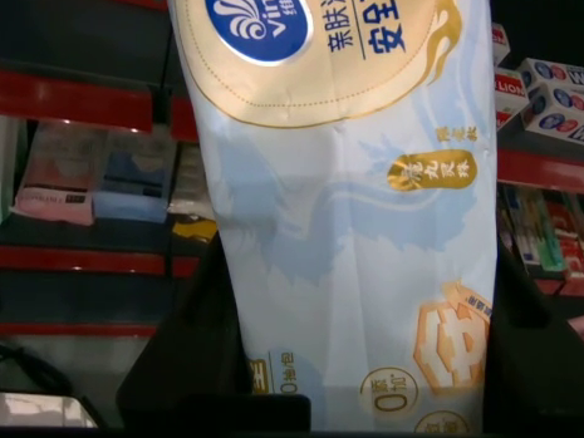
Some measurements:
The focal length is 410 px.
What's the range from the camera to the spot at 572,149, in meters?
About 0.480 meters.
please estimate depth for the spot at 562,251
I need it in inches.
About 37.3 inches.
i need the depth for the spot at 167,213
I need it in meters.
About 0.746 meters.
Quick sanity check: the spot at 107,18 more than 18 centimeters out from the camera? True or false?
True.
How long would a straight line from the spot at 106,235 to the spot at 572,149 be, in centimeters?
About 69.8 centimeters.
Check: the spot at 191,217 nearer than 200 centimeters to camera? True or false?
True.
